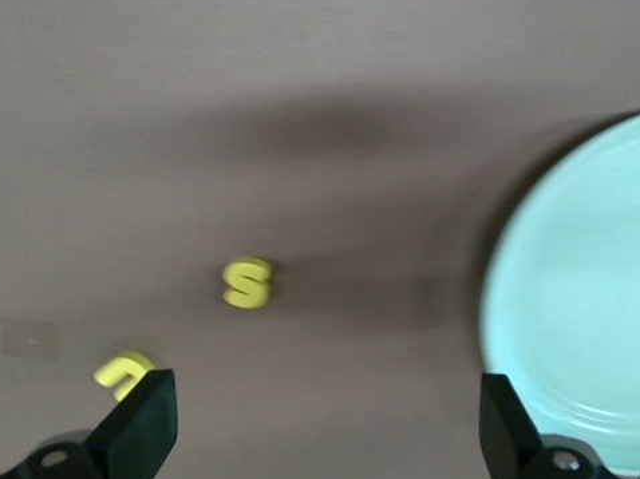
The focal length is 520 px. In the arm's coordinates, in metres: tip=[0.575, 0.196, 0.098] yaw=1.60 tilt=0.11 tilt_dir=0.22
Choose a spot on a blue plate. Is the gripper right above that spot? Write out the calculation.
Blue plate: pixel (636, 311)
Going straight down, the gripper lands at: (339, 268)
Error right in the image ≈ 0.155 m
Error up in the image ≈ -0.026 m
Image right, in the arm's axes = (cos(yaw), sin(yaw)) = (cos(1.60), sin(1.60)) = (-0.029, 1.000)
Image up, in the arm's axes = (-sin(yaw), cos(yaw)) = (-1.000, -0.029)
Move = error right × image right + error up × image up = 0.155 × (-0.029, 1.000) + (-0.026) × (-1.000, -0.029) = (0.022, 0.156) m
Target = tip + move = (0.575, 0.196) + (0.022, 0.156) = (0.597, 0.352) m
Length of the move = √(0.022² + 0.156²) = 0.158 m
Lined up (within 0.02 m)? 0.158 ≥ 0.02, so no
